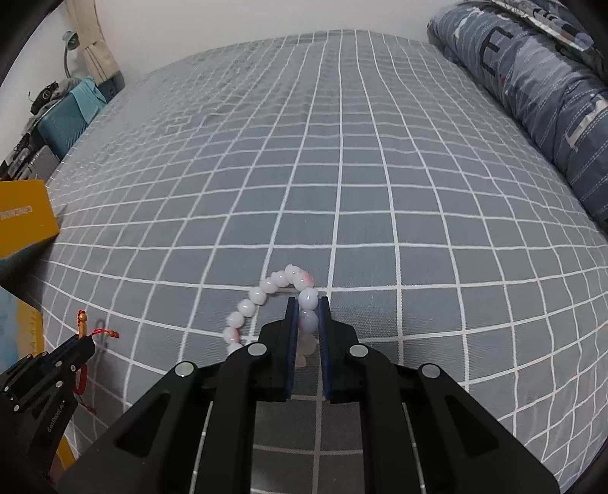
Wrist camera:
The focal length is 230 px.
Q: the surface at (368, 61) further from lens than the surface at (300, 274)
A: yes
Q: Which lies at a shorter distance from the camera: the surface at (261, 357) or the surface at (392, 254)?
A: surface at (261, 357)
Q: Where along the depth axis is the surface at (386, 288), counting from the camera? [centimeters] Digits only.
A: 15.7
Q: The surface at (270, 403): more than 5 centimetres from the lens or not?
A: yes
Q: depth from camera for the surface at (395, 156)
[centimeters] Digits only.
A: 24.8
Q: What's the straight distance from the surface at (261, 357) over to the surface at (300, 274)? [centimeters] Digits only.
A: 8.6
